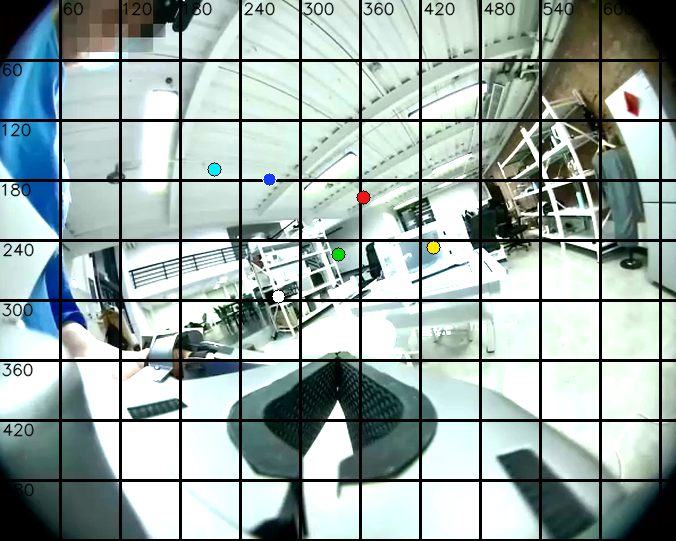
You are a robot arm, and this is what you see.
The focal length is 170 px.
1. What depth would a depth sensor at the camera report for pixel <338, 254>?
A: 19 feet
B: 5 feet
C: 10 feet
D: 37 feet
A
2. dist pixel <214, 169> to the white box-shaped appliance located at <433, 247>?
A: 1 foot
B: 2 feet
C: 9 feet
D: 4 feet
C
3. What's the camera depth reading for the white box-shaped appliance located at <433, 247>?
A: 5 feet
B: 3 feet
B
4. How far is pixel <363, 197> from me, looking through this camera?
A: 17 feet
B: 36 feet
A
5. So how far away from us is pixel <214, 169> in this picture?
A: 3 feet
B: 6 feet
B
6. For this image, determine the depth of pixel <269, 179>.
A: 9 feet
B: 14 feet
A
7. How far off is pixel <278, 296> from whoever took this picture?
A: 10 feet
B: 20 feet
A
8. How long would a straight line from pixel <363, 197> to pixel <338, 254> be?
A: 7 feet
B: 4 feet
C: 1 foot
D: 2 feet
A
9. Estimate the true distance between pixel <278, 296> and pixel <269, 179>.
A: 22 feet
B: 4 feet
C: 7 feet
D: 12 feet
C
